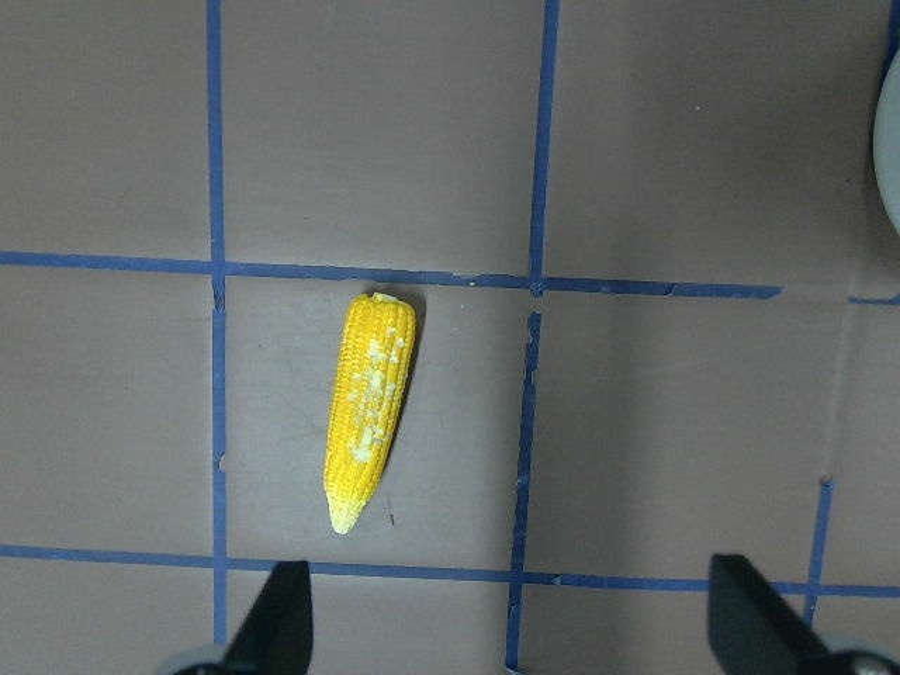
Lining my fingers up with the corn at pixel (380, 324) takes a sideways move of 6.6 centimetres left.
The along-axis distance from the fingertips to the corn at pixel (380, 324) works out to 29.8 centimetres.
